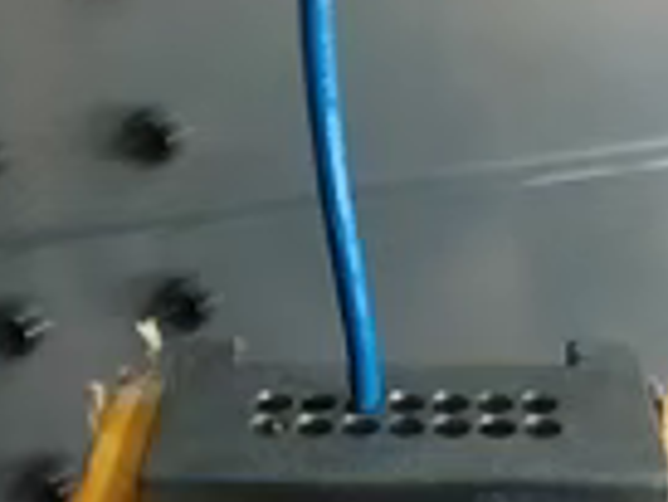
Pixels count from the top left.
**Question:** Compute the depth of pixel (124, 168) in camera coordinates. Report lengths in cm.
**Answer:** 24.8 cm

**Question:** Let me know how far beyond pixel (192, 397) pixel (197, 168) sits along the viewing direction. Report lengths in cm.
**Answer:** 12.5 cm

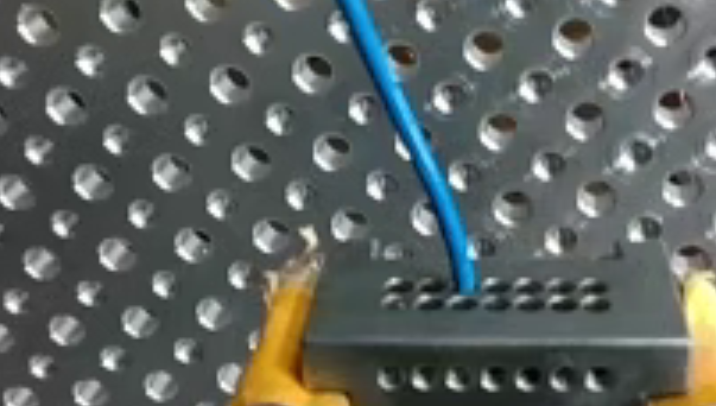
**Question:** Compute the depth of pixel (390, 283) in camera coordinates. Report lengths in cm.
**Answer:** 12.4 cm

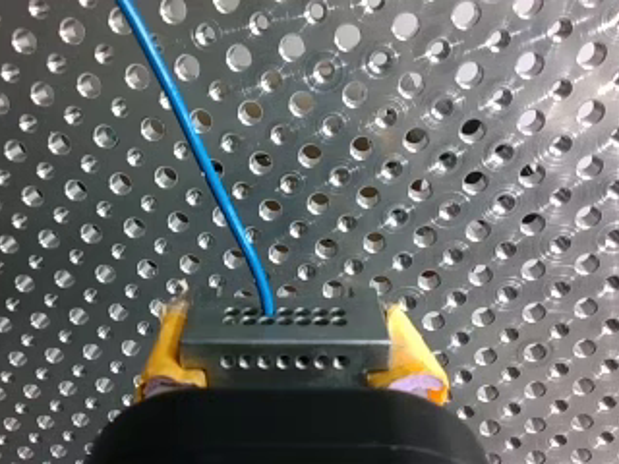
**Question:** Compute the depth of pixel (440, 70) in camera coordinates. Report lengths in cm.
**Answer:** 21.2 cm

